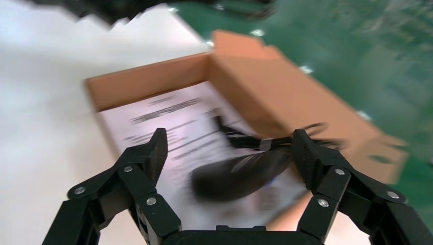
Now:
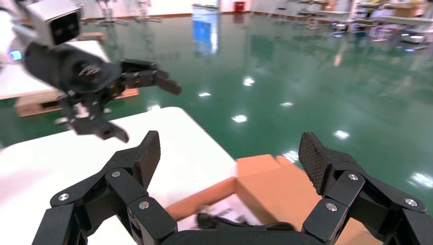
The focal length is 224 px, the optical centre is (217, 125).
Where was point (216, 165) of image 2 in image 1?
[179, 48]
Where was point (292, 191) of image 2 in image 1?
[287, 84]
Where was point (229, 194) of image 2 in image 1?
[197, 81]
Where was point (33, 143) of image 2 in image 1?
out of view
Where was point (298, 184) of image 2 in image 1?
[294, 78]
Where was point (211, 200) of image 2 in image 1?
[170, 85]
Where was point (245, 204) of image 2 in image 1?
[220, 96]
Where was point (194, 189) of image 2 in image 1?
hidden
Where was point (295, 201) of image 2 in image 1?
[292, 95]
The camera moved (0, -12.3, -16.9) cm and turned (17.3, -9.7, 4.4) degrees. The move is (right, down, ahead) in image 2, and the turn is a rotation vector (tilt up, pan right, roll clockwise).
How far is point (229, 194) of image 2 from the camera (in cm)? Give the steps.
Match in image 1: (197, 81)
Lens distortion: small
With the camera's turn undone = (197, 81) rotated by (-17.3, 9.7, -4.4) degrees = (235, 150)
Disparity in y = 150 − 194 = -44 px
Pixels from centre = 150 − 125 = 25 px
Depth = (focal length × move down − pixels from centre × move ahead) ÷ disparity = (224 × (-12.3) − 25 × (-16.9)) ÷ (-44) = (-2755.2 − (-422.5)) ÷ (-44) = -2332.7 ÷ (-44) = 53.0 cm
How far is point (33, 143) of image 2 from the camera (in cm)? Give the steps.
Match in image 1: out of view, so can't triangulate
Estimated depth ≈ 63.8 cm
